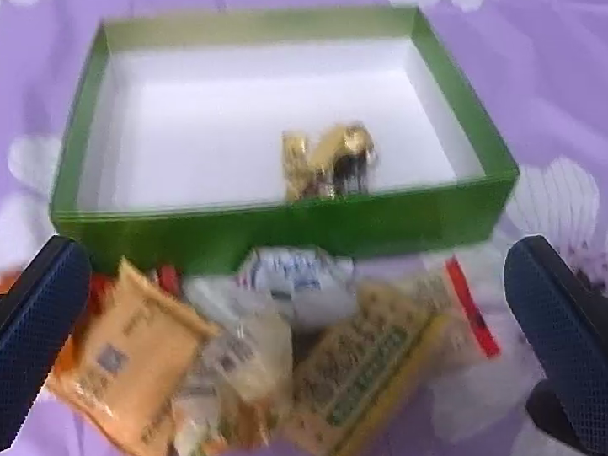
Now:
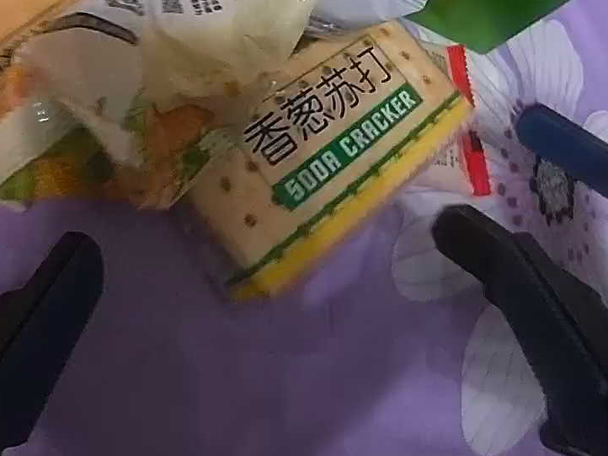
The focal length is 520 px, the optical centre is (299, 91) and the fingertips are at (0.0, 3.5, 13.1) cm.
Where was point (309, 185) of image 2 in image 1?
[346, 409]
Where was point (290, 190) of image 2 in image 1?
[336, 415]
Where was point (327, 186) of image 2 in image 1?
[357, 406]
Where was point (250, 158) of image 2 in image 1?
[311, 405]
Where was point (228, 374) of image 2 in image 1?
out of view
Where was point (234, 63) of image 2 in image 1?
[266, 379]
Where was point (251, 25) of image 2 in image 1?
[267, 359]
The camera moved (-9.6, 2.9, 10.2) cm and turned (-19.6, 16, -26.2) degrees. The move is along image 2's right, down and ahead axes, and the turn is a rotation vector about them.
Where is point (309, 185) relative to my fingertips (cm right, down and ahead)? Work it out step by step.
Match in image 1: (346, 409)
Lens distortion: too large to triangulate
Depth by eye ≈ 14.2 cm
Right of the camera = (x − centre x) × depth / focal length = (309 − 299) × 14.2 / 520 = 0.3 cm
Down from the camera = (y − centre y) × depth / focal length = (185 − 91) × 14.2 / 520 = 2.6 cm
From the fingertips = (right, down, depth) − fingertips = (0.3, 2.6, 14.2) − (0.0, 3.5, 13.1) = (0.3, -0.9, 1.1) cm
Between the fingers? maybe
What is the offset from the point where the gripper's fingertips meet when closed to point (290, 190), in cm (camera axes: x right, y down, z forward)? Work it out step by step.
Match in image 1: (336, 415)
Lens distortion: too large to triangulate
Depth by eye ≈ 13.9 cm
Right of the camera = (x − centre x) × depth / focal length = (290 − 299) × 13.9 / 520 = -0.2 cm
Down from the camera = (y − centre y) × depth / focal length = (190 − 91) × 13.9 / 520 = 2.6 cm
From the fingertips = (right, down, depth) − fingertips = (-0.2, 2.6, 13.9) − (0.0, 3.5, 13.1) = (-0.2, -0.9, 0.8) cm
Between the fingers? maybe
